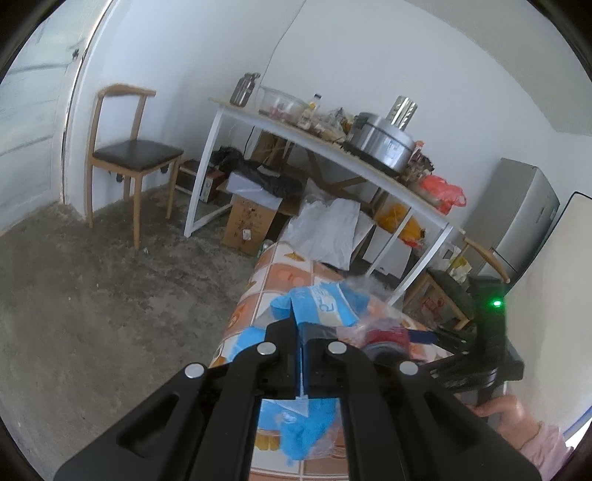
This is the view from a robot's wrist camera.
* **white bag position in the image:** (x=329, y=229)
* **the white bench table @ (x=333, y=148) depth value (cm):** 76.6
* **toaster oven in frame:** No.
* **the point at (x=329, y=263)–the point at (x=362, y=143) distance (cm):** 85.9
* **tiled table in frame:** Yes.
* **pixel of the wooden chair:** (x=130, y=152)
